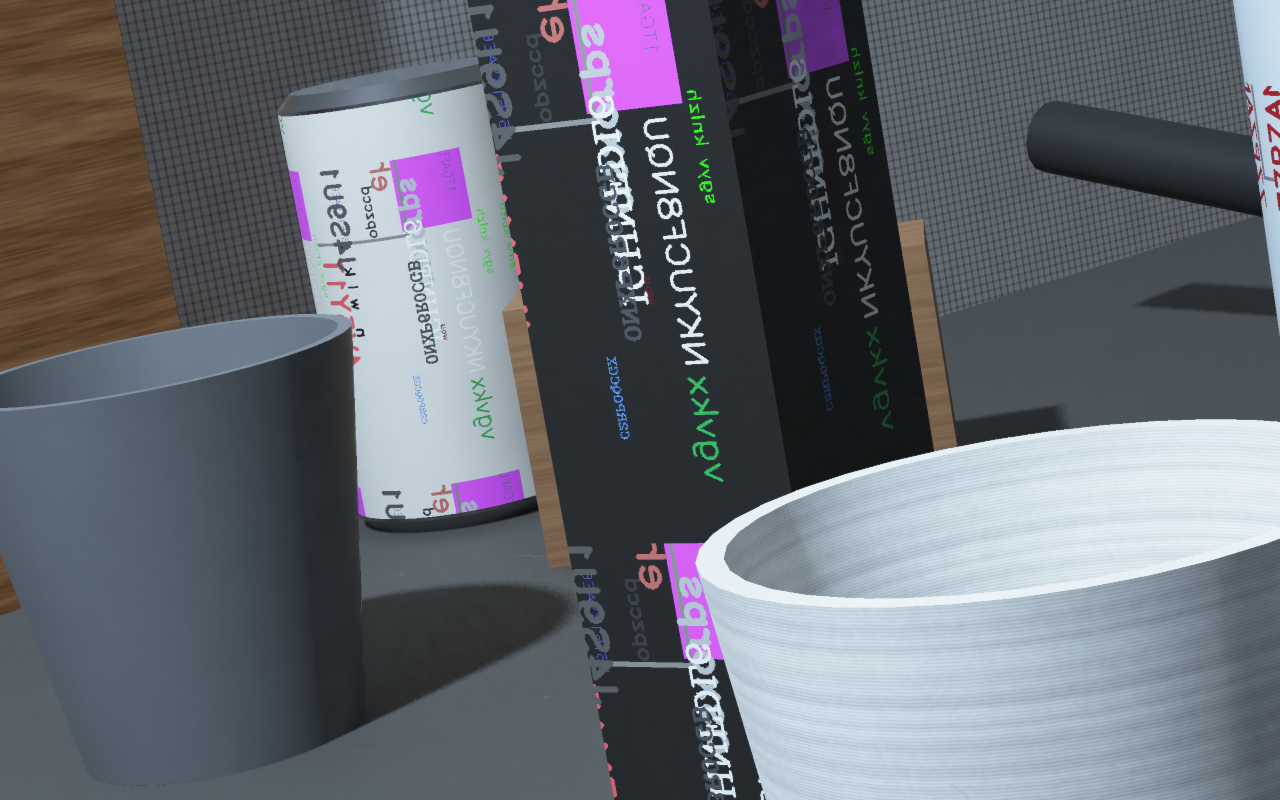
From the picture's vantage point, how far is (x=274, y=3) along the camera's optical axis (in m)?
3.199

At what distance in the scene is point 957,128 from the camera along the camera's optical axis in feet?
11.932

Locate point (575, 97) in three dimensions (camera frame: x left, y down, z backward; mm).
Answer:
(9, -44, -440)

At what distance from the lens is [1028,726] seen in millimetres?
286

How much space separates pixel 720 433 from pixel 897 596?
0.316 ft

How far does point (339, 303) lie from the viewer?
81.7 cm

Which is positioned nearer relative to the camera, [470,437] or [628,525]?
[628,525]

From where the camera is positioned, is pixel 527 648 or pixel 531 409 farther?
pixel 531 409

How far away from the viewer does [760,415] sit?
43.5cm

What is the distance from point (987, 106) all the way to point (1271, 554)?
11.185 ft

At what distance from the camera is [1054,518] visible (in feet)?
1.146

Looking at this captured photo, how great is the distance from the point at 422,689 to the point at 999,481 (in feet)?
1.082

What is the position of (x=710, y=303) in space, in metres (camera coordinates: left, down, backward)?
(-0.010, -0.014, -0.435)

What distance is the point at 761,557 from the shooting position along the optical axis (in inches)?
13.09

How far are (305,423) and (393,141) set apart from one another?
0.197 m

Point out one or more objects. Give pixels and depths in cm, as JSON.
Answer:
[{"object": "cup", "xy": [190, 543], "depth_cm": 60.6}]

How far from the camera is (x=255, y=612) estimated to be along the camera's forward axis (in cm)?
61.5

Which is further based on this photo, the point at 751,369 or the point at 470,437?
the point at 470,437
